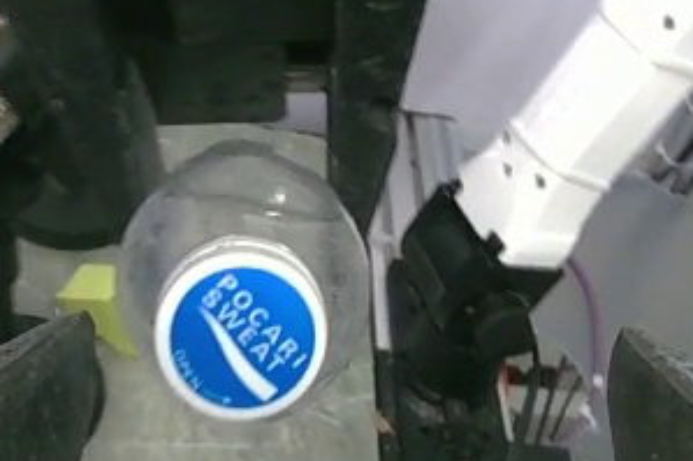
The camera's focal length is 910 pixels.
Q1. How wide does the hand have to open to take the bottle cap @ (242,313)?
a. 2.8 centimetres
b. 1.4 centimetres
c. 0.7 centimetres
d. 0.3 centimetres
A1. a. 2.8 centimetres

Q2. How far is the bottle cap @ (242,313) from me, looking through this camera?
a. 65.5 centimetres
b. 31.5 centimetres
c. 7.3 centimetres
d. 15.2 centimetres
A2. d. 15.2 centimetres

